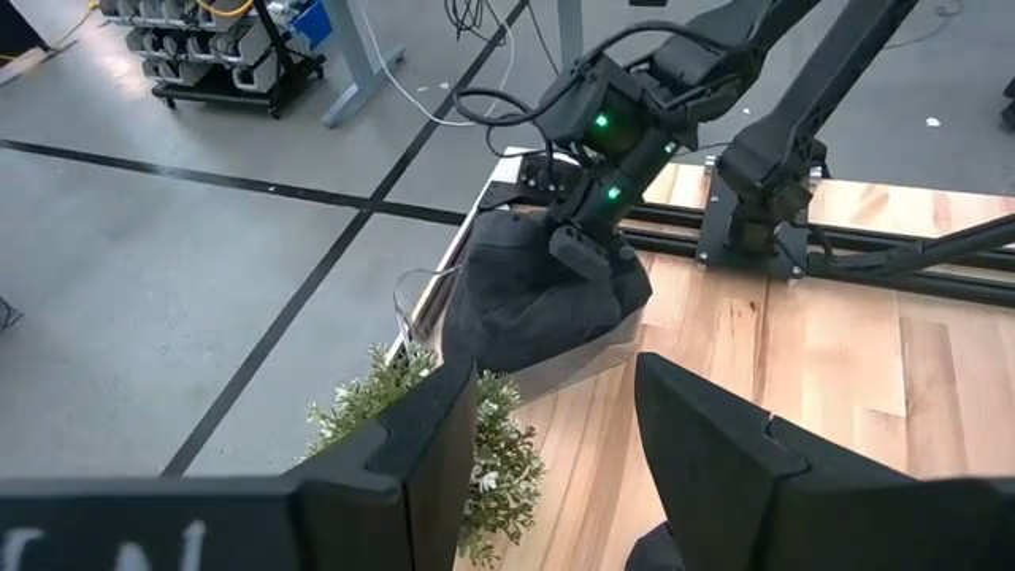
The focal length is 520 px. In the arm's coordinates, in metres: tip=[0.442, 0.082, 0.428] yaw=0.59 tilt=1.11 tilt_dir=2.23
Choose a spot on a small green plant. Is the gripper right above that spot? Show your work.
Small green plant: at (509, 468)
Where the gripper would land: below the image
Offset right in the image ≈ -0.053 m
Offset up in the image ≈ 0.108 m
Image right, in the arm's axes = (cos(yaw), sin(yaw)) = (cos(0.59), sin(0.59)) = (0.831, 0.556)
Image up, in the arm's axes = (-sin(yaw), cos(yaw)) = (-0.556, 0.831)
Move = offset right · image right + offset up · image up = -0.053 · (0.831, 0.556) + 0.108 · (-0.556, 0.831) = (-0.104, 0.060) m
Goal = tip + move = (0.442, 0.082) + (-0.104, 0.060) = (0.338, 0.142) m
Distance to move = √((-0.104)² + 0.060²) = 0.120 m
Lined up (within 0.02 m)? 0.120 ≥ 0.02, so no
